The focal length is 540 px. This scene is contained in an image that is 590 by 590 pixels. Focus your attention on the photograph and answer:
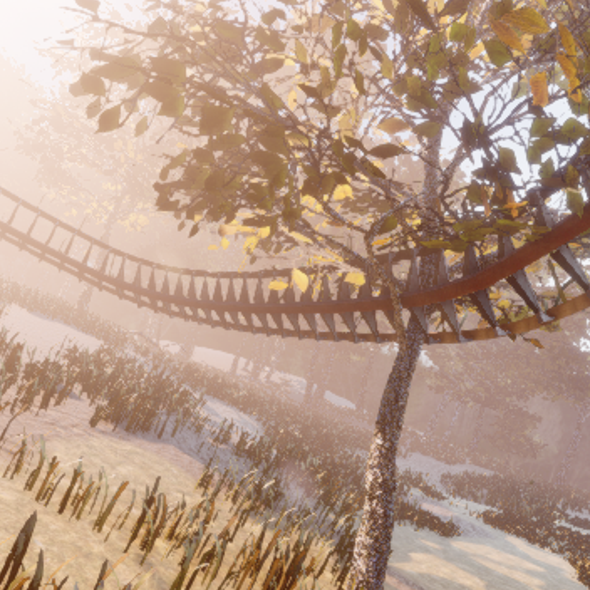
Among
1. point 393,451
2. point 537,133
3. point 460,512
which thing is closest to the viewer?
point 537,133

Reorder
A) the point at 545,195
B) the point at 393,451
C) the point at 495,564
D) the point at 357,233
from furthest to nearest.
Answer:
the point at 357,233 > the point at 495,564 > the point at 393,451 > the point at 545,195

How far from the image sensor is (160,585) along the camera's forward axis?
26.7 feet

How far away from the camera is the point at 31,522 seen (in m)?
6.06

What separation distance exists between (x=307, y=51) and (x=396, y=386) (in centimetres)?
757

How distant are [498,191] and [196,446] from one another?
1407 centimetres

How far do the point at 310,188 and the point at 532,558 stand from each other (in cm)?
2153

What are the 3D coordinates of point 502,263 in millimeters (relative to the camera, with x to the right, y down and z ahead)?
(3629, -463, 10364)

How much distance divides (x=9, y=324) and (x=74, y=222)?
162 feet

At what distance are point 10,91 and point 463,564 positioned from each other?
2993 inches

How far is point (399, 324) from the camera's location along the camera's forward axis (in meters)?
12.5

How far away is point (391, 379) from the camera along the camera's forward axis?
12.9m

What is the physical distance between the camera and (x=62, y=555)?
24.7 ft

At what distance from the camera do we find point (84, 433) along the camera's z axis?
1372 cm

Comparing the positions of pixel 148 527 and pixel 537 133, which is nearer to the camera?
pixel 537 133

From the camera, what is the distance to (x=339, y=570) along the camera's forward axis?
13.3 metres

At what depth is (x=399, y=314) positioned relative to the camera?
12276 millimetres

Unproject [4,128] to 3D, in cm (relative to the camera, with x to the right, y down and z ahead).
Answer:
(-3967, -2228, 7129)

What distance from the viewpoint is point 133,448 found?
14534mm

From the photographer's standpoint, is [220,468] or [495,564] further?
[495,564]

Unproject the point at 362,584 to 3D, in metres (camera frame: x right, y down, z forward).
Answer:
(1.48, 6.49, 11.56)

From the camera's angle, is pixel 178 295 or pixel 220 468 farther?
pixel 178 295

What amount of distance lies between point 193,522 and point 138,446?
16.1ft
